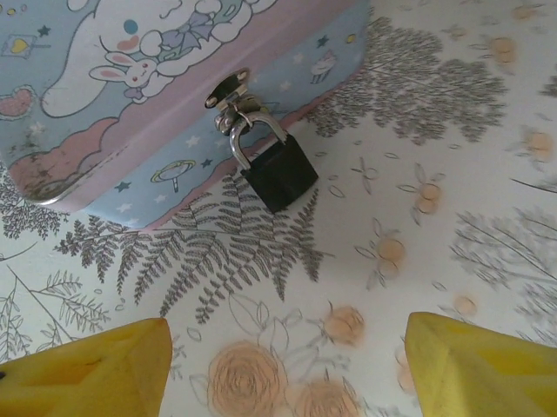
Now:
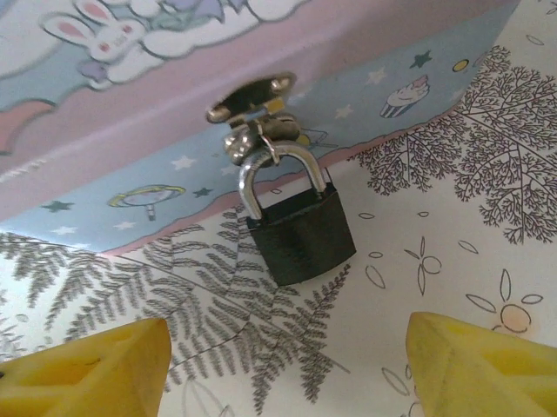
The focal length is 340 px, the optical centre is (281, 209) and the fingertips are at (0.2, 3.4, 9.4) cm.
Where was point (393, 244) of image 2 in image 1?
[343, 167]
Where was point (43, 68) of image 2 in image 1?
[102, 99]
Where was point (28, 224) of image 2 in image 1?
[104, 204]
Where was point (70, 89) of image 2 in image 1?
[123, 107]
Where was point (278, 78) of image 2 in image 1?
[239, 72]
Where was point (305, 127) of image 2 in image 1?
[263, 101]
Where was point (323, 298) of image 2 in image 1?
[305, 215]
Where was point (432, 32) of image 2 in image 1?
[325, 23]
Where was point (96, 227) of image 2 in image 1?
[143, 201]
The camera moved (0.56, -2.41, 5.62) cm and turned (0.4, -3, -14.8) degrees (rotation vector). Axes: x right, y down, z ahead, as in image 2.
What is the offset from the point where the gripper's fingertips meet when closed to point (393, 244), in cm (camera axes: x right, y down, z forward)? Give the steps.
In image 1: (343, 167)
Lens distortion: small
With the camera's turn undone = (343, 167) rotated by (-0.4, 3, 14.8) degrees = (370, 189)
Parallax in y = 189 − 244 = -55 px
Pixels from centre = 189 − 209 = -20 px
Depth = (focal length × move down − pixels from centre × move ahead) / parallax = (340 × (-2.41) − (-20) × 5.62) / (-55) = (-819.4 − (-112.4)) / (-55) = -707 / (-55) = 12.9 cm
Right of the camera = (x − centre x) × depth / focal length = (393 − 281) × 12.9 / 340 = 4.2 cm
Down from the camera = (y − centre y) × depth / focal length = (244 − 209) × 12.9 / 340 = 1.3 cm
From the fingertips = (right, down, depth) − fingertips = (4.2, 1.3, 12.9) − (0.2, 3.4, 9.4) = (4.0, -2.1, 3.5) cm
Between the fingers? no
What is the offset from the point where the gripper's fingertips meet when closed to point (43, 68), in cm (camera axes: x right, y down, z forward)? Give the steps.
In image 1: (102, 99)
Lens distortion: small
With the camera's turn undone = (102, 99) rotated by (-0.4, 3, 14.8) degrees = (157, 65)
Parallax in x = 157 − 43 = 114 px
Pixels from centre = 157 − 281 = -124 px
Depth = (focal length × move right − pixels from centre × move ahead) / parallax = (340 × 0.56 − (-124) × 5.62) / 114 = (190.4 − (-696.88)) / 114 = 887.28 / 114 = 7.8 cm
Right of the camera = (x − centre x) × depth / focal length = (43 − 281) × 7.8 / 340 = -5.5 cm
Down from the camera = (y − centre y) × depth / focal length = (68 − 209) × 7.8 / 340 = -3.2 cm
From the fingertips = (right, down, depth) − fingertips = (-5.5, -3.2, 7.8) − (0.2, 3.4, 9.4) = (-5.7, -6.6, -1.6) cm
Between the fingers? no
